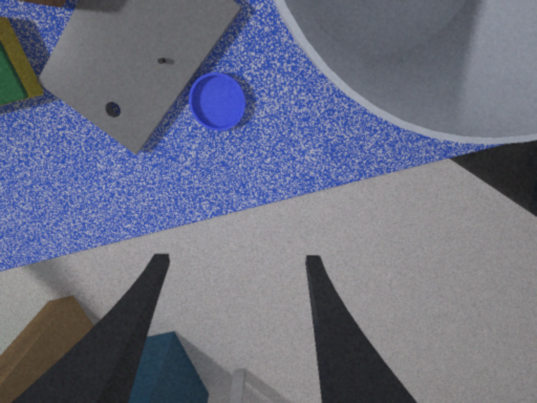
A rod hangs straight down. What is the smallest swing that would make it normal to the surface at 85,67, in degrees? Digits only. 0
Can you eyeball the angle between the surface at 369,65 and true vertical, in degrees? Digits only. 15
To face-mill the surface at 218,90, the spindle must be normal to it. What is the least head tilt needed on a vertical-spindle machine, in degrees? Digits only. 0
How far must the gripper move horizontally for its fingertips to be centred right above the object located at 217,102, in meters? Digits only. 0.049
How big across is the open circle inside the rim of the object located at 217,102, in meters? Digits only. 0.050
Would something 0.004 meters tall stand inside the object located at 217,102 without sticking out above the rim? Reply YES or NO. YES
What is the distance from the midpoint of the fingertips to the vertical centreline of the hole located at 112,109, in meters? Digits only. 0.146
